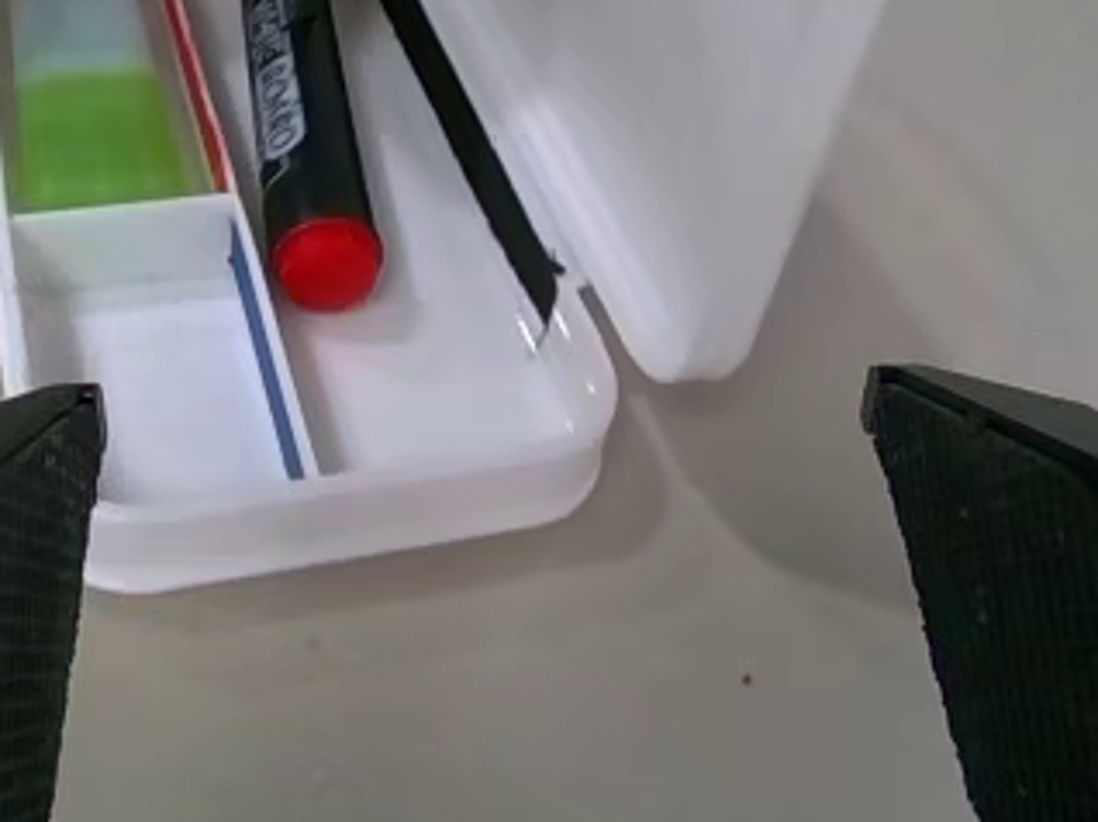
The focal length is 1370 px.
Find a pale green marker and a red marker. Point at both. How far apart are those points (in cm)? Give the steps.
Pale green marker: pixel (98, 136), depth: about 22.4 cm
Red marker: pixel (319, 229), depth: about 21.1 cm
Offset across the image: about 4.0 cm
Depth offset = 22.4 - 21.1 = 1.3 cm
Straight-line distance = sqrt(offset across the image^2 + depth offset^2) = sqrt(4.0^2 + 1.3^2) = 4.2 cm
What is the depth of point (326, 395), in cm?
21.1
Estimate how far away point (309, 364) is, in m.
0.216
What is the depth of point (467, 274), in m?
0.232
